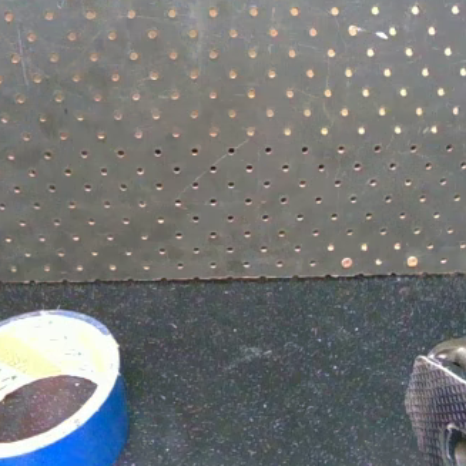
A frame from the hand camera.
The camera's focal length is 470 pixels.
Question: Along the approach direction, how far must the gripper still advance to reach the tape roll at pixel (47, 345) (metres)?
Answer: About 0.125 metres.

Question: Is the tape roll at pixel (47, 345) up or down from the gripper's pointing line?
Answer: It's down.

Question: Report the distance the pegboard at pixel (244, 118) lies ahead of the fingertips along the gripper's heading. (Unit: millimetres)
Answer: Approx. 236 millimetres.

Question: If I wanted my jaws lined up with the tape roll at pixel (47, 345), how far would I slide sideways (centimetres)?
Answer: Should be 8.6 centimetres to the left.

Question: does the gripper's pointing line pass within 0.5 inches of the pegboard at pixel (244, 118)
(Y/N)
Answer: N.

